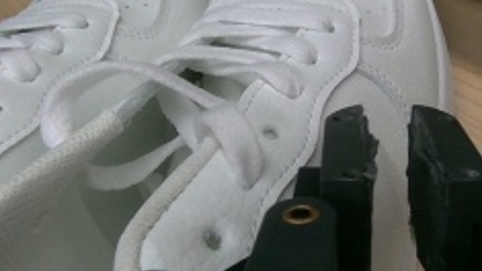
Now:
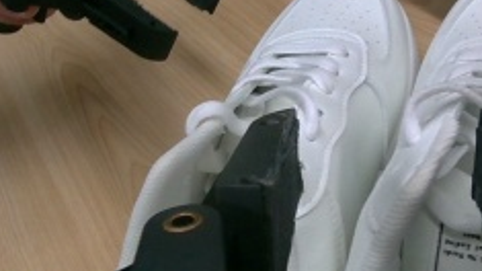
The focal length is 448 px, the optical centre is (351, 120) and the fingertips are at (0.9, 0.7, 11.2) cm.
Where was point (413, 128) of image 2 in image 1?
[53, 128]
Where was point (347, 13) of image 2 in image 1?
out of view
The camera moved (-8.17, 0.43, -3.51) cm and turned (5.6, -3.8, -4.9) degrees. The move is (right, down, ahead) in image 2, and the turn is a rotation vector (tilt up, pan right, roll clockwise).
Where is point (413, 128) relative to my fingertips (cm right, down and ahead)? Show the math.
Match in image 1: (53, 128)
Lens distortion: small
With the camera's turn undone = (53, 128) rotated by (-5.6, 3.8, 4.9) degrees = (92, 147)
Parallax in x = 92 - 413 = -321 px
Pixels from centre = 92 - 351 = -259 px
Depth = (focal length * move right - pixels from centre * move ahead) / parallax = (448 * (-8.17) - (-259) * (-3.51)) / (-321) = (-3660.16 - 909.09) / (-321) = -4569.25 / (-321) = 14.2 cm
Right of the camera = (x - centre x) * depth / focal length = (413 - 351) * 14.2 / 448 = 2.0 cm
Down from the camera = (y - centre y) * depth / focal length = (128 - 120) * 14.2 / 448 = 0.3 cm
Offset = (right, down, depth) - fingertips = (2.0, 0.3, 14.2) - (0.9, 0.7, 11.2) = (1.1, -0.4, 3.0) cm
Between the fingers? no
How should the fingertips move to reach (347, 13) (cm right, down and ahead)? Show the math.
Match in image 1: out of view, so can't triangulate
Depth by eye: about 24.0 cm
Right of the camera = (x - centre x) * depth / focal length = (347 - 351) * 24.0 / 448 = -0.2 cm
Down from the camera = (y - centre y) * depth / focal length = (13 - 120) * 24.0 / 448 = -5.7 cm
Offset = (right, down, depth) - fingertips = (-0.2, -5.7, 24.0) - (0.9, 0.7, 11.2) = (-1.1, -6.4, 12.8) cm
Between the fingers? no
